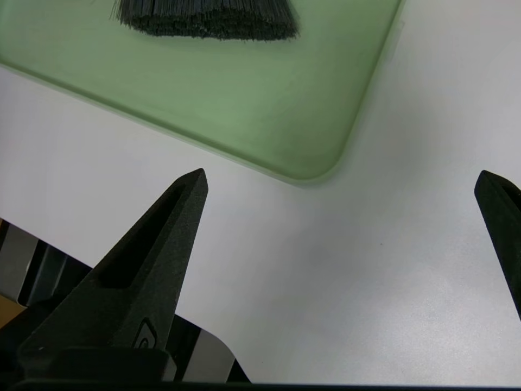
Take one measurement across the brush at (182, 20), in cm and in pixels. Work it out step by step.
Real size ≈ 14.1 cm
Endpoints: (119, 20), (295, 20)
Size in the image = 295 − 119 = 176 px
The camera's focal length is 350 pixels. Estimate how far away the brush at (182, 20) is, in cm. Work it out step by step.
Depth = focal length × real size / size in the image = 350 × 14.1 / 176 = 28.0 cm
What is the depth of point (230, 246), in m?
0.289
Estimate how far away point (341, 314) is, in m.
0.268
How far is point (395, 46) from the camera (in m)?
0.263
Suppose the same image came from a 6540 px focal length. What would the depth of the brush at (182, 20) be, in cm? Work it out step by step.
Depth = focal length × real size / size in the image = 6540 × 14.1 / 176 = 523.9 cm
